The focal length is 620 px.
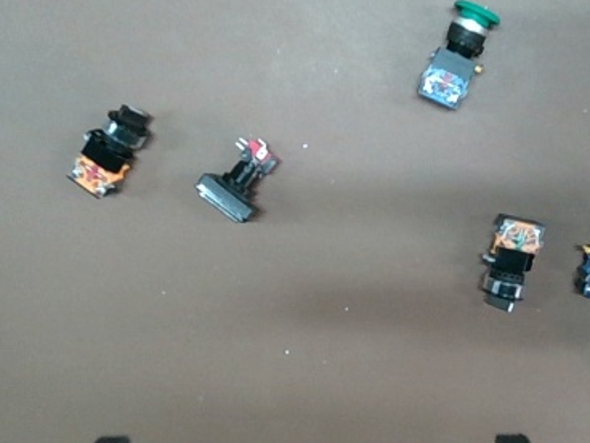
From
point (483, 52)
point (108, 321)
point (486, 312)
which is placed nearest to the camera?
point (483, 52)

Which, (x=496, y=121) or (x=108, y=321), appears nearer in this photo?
(x=496, y=121)

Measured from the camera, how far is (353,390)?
55.5 cm

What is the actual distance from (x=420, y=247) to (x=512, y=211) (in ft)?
0.271

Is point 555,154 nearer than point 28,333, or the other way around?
point 555,154

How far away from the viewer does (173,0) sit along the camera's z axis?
516 millimetres

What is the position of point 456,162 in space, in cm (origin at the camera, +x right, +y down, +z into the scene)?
(13.4, -4.9, 50.6)

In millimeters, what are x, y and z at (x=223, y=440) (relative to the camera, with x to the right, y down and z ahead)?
(-65, 204, 582)

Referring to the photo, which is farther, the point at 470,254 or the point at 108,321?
the point at 108,321

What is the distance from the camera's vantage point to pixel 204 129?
1.743ft

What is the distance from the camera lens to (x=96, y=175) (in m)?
0.525

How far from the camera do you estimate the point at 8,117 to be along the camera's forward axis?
55.4 centimetres

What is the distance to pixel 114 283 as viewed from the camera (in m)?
0.568

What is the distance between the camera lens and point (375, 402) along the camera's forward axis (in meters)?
0.554

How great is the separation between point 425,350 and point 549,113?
227 millimetres

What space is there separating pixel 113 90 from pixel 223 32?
106 millimetres

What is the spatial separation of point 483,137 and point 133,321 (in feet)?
1.138

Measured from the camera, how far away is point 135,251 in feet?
1.838

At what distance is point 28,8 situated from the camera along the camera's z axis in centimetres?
53.4

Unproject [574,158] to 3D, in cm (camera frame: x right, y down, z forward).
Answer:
(23.0, -5.2, 49.1)

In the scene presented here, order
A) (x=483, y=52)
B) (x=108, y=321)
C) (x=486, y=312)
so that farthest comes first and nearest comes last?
(x=108, y=321), (x=486, y=312), (x=483, y=52)

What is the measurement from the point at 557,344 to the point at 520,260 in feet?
0.306
